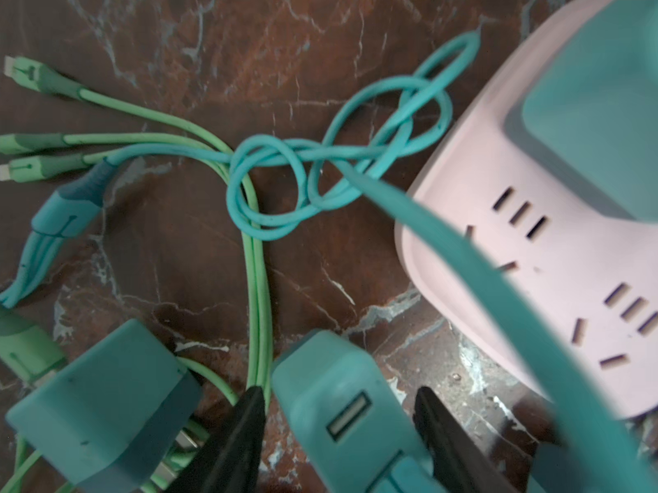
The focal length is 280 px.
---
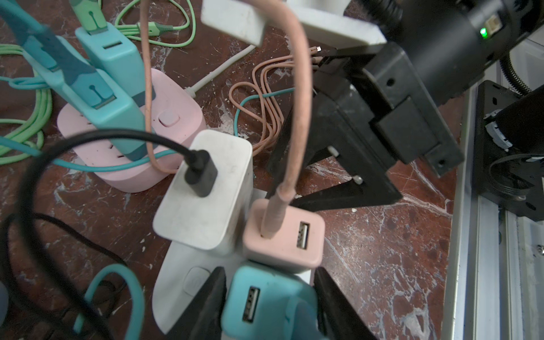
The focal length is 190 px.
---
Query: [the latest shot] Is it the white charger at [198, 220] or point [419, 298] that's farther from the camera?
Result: Point [419, 298].
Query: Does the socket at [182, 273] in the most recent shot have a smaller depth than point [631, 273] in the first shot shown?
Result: No.
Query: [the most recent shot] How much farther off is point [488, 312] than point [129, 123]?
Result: About 4.0 cm.
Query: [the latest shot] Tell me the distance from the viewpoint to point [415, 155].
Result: About 8.7 cm.
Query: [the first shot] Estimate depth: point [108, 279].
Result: About 13.6 cm.
